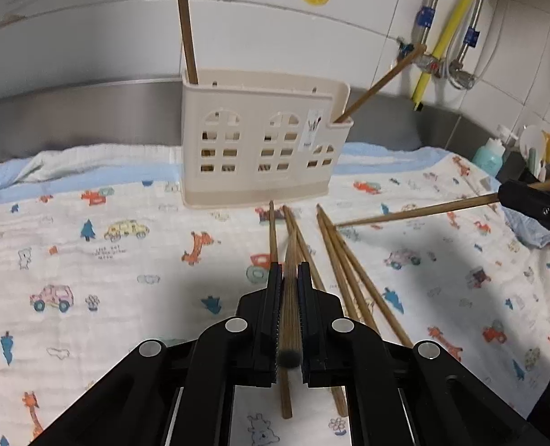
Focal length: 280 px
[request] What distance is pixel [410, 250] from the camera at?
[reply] approx. 32.1 cm
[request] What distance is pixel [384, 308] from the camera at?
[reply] approx. 24.8 cm
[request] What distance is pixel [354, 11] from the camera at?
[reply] approx. 32.8 cm
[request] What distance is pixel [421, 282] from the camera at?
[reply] approx. 28.6 cm
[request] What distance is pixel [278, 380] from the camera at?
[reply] approx. 19.2 cm
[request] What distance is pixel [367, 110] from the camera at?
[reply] approx. 44.9 cm
